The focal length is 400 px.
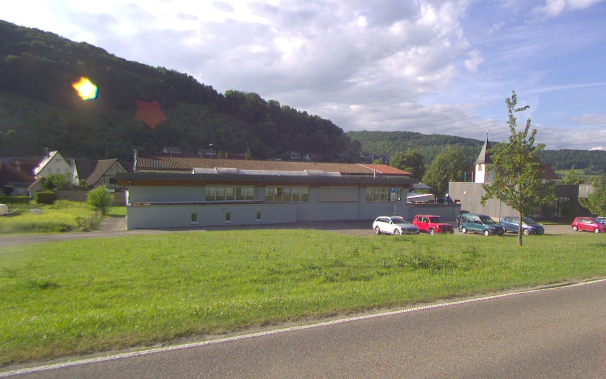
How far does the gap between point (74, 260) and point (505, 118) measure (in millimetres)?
19066

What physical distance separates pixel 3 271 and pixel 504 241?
19219 millimetres

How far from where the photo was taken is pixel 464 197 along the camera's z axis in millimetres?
61880

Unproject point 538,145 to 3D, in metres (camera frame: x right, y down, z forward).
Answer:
(10.36, -1.88, 17.08)

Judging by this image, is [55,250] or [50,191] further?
[50,191]

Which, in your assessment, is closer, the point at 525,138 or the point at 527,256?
the point at 527,256

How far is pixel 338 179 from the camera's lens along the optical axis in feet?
148

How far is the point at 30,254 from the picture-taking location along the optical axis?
15.7 meters

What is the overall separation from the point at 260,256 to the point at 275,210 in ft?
90.7

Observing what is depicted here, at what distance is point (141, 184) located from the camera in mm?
38083

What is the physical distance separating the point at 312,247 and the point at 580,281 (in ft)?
34.8

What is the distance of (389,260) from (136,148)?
5721 cm

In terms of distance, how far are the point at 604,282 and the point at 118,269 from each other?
11275 millimetres

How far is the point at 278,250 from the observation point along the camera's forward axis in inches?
612

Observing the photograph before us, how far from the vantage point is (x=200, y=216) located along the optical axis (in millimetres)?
37722

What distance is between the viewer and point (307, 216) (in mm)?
43835

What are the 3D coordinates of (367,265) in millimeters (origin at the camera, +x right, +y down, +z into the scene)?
(1793, 2035, 10985)

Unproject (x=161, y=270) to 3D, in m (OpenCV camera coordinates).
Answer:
(-3.82, 2.12, 11.02)

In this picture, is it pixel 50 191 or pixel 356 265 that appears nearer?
pixel 356 265

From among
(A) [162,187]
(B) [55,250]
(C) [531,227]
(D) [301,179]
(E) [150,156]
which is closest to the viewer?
(B) [55,250]

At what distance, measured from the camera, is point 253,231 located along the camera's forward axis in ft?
88.5

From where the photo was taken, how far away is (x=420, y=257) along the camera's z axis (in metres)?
11.2

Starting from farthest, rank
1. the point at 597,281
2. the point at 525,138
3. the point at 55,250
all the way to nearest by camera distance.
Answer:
the point at 525,138 > the point at 55,250 > the point at 597,281
